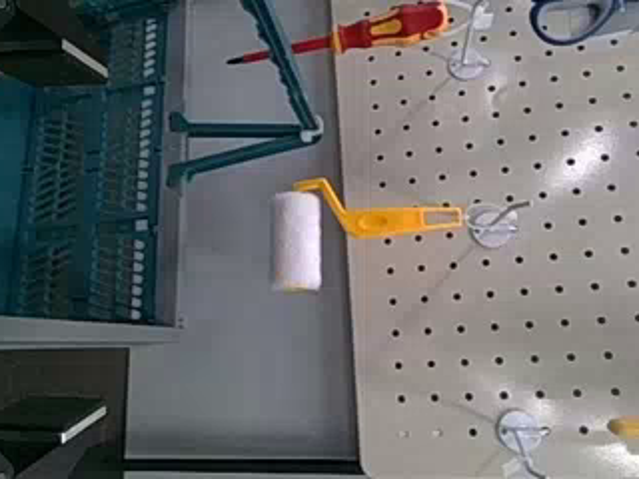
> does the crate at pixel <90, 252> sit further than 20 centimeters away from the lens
Yes.
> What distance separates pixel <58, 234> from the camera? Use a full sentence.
The camera is separated from pixel <58, 234> by 13.7 inches.
